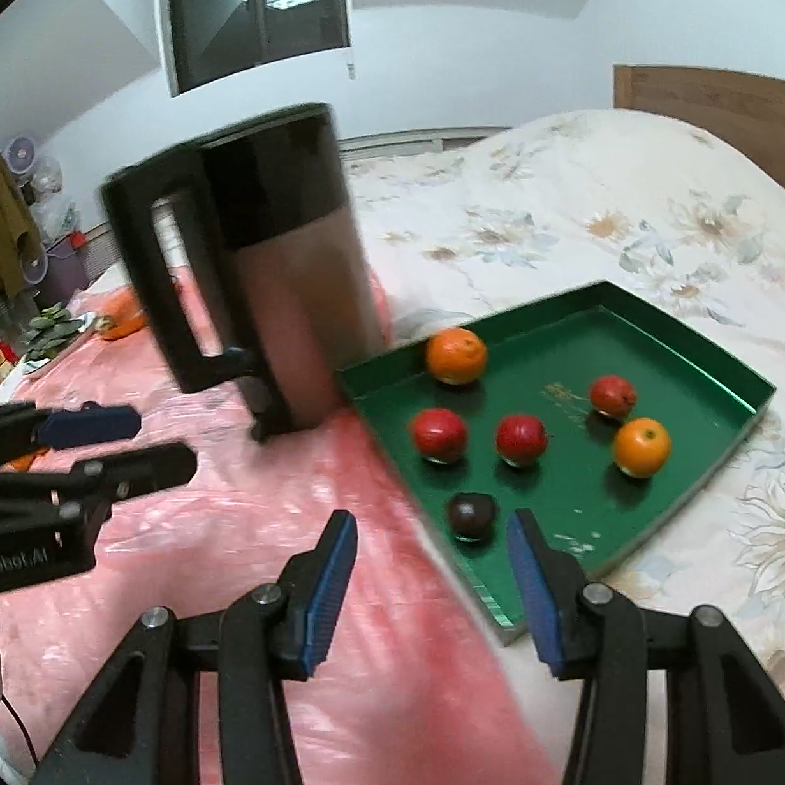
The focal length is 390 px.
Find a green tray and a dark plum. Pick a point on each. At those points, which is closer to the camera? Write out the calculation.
Green tray: at (755, 397), depth ≈ 25.6 cm
Dark plum: at (472, 513), depth ≈ 20.3 cm
Compare the depths: 20.3 < 25.6
Closer to the camera: dark plum
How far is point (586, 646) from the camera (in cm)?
6.3
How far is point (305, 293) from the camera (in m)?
0.243
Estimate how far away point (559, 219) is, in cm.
57.7
